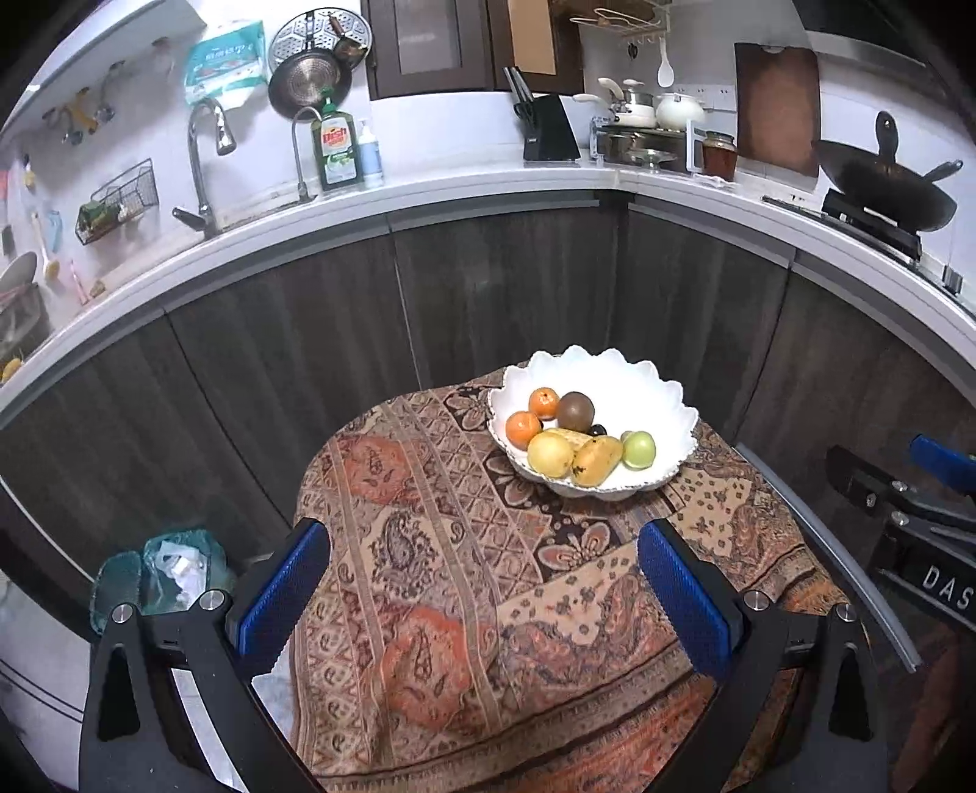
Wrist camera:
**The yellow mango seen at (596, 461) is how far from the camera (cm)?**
About 42.6 cm

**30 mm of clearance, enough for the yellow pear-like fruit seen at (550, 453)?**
No

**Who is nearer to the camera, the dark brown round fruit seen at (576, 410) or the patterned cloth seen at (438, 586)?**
The patterned cloth

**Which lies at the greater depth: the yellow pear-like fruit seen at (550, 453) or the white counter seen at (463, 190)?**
The white counter

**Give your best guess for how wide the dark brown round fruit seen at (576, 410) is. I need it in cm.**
About 5.3 cm

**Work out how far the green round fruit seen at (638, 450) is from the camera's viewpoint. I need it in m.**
About 0.439 m

